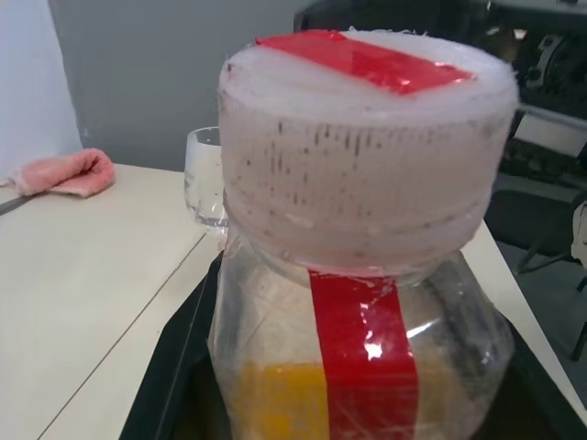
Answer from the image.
quick q: the spot at x=92, y=374 under 60 centimetres from the cam? Reply YES or NO.
Answer:
YES
which is nearer, the spot at x=83, y=167 or the spot at x=193, y=136
Answer:
the spot at x=193, y=136
Does the spot at x=77, y=398 appear closer to the camera than the spot at x=529, y=359 in this picture? Reply YES or NO.
Answer:
NO
distance camera the spot at x=22, y=425
Report lengths in cm. Round it. Say it as you would aloud.
Answer:
twenty-four centimetres
What distance is the spot at x=31, y=205 from the camera at? Report lengths in cm. Round it. Say it as you would aloud.
Answer:
fifty-one centimetres
The spot at x=92, y=374 to the spot at x=83, y=167, how far? Report lengths in cm. Round it. Say it as you would aloud.
Answer:
thirty-eight centimetres
